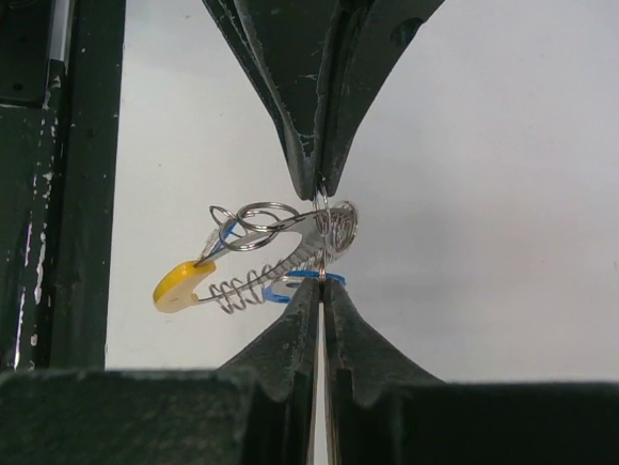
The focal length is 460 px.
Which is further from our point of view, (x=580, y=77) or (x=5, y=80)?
(x=580, y=77)

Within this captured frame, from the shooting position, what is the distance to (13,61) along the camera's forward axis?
1.089 ft

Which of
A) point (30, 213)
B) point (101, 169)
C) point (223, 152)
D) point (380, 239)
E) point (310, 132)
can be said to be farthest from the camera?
point (380, 239)

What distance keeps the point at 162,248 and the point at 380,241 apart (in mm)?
184

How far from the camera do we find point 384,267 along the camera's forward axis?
1.321 ft

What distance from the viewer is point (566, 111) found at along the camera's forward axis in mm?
557

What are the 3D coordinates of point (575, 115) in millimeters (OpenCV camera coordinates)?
(334, -146, 561)

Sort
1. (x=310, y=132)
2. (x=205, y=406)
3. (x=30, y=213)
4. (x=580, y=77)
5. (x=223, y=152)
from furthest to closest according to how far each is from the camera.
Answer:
1. (x=580, y=77)
2. (x=223, y=152)
3. (x=30, y=213)
4. (x=310, y=132)
5. (x=205, y=406)

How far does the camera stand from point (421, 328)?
0.398 m

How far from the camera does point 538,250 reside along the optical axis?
47.3cm

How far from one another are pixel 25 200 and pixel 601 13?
2.501ft

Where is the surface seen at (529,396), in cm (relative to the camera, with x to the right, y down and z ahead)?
(1.6, 1.2, 3.3)

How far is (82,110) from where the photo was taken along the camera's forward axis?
0.355 meters

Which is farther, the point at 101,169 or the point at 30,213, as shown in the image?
the point at 101,169

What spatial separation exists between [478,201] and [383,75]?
38.1 cm

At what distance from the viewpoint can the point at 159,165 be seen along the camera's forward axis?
0.358m

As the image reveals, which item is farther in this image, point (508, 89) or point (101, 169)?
point (508, 89)

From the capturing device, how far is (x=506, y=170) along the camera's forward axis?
49.1 centimetres

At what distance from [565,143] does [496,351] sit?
28.1cm

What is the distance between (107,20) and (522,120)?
440 millimetres

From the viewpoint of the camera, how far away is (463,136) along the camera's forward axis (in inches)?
19.01

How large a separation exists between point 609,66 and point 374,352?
716 millimetres

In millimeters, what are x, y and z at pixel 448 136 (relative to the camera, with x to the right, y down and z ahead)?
(146, -100, 475)
